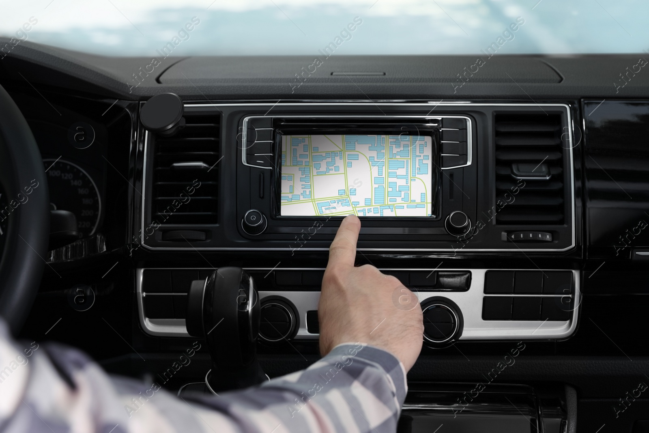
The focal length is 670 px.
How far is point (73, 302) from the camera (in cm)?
64.8
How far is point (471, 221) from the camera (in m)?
0.616
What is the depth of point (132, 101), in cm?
64.4
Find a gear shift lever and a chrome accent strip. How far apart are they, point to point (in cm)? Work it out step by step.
Gear shift lever: pixel (227, 326), depth ~ 54.5 cm
Chrome accent strip: pixel (463, 303), depth ~ 63.1 cm
Offset across the image ~ 21.0 cm
Depth offset = 63.1 - 54.5 = 8.6 cm
Straight-line distance = sqrt(offset across the image**2 + depth offset**2) = sqrt(21.0**2 + 8.6**2) = 22.7 cm
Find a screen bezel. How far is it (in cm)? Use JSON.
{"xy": [355, 130], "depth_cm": 62.2}
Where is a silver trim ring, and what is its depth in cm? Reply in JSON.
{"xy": [370, 104], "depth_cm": 62.5}
